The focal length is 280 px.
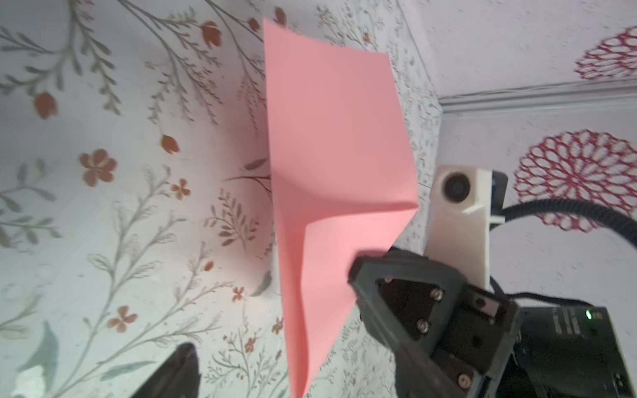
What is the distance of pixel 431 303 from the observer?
0.18 meters

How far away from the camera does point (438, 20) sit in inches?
20.70

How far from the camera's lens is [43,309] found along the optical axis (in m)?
0.12

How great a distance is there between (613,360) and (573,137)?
25.15 inches

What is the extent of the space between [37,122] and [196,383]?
123 millimetres

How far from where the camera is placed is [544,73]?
2.041 feet

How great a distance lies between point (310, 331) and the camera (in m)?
0.14

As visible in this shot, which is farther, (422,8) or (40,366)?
(422,8)

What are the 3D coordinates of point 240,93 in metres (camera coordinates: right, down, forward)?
(-0.058, -0.072, 0.200)

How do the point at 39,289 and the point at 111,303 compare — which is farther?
the point at 111,303

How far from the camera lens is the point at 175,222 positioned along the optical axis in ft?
0.55

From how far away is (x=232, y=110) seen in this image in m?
0.20

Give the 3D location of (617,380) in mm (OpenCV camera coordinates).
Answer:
(186, 106, 186)

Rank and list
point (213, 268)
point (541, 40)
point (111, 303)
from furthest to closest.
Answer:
point (541, 40)
point (213, 268)
point (111, 303)

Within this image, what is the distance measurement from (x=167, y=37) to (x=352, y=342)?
16.10 inches

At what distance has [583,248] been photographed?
2.029 ft

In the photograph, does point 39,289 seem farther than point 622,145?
No

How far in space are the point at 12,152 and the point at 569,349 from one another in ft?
1.09

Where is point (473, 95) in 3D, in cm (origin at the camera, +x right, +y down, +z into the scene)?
(39.5, -25.0, 73.9)

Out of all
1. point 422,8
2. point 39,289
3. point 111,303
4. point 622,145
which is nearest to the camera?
point 39,289

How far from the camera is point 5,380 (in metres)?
0.11

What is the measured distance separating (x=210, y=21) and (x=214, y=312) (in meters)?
0.19

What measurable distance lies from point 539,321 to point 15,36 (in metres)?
0.34
